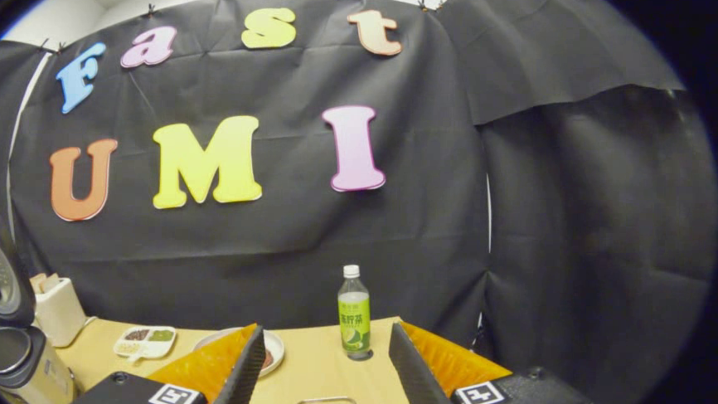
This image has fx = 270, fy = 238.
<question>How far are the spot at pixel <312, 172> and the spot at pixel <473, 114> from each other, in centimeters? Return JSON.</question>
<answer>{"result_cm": 65.5}</answer>
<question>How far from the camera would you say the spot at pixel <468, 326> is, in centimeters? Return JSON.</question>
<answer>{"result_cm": 87.9}</answer>
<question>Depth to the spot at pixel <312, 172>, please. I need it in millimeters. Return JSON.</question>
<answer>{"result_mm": 780}</answer>
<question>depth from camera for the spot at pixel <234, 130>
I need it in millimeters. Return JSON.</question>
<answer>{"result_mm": 741}</answer>
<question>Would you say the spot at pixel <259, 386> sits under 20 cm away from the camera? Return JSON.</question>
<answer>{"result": false}</answer>
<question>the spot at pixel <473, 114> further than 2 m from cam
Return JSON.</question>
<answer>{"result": false}</answer>
